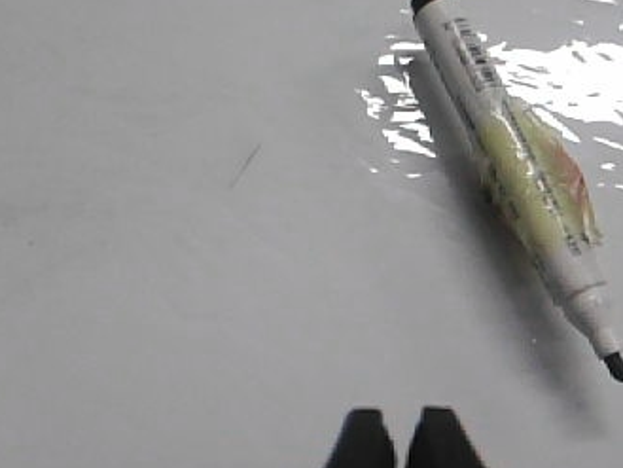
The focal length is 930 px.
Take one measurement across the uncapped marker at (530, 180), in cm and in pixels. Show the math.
True size ~ 2.8 cm
Edge pixels: (495, 202), (571, 156)
Size in the image = sqrt((571 - 495)**2 + (202 - 156)**2) = 89 px
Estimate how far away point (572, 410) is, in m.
0.266
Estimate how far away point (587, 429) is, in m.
0.264
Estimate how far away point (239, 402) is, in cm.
26.4
